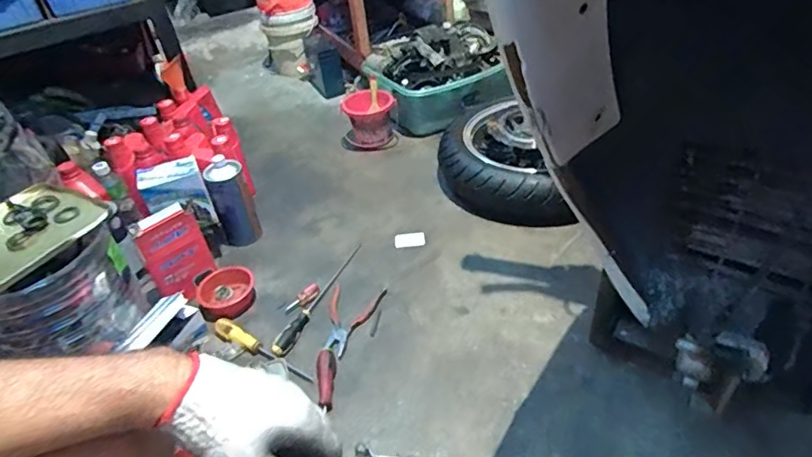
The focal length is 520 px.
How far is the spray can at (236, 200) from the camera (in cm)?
123.2
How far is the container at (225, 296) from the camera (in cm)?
112.4
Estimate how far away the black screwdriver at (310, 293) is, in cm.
111.3
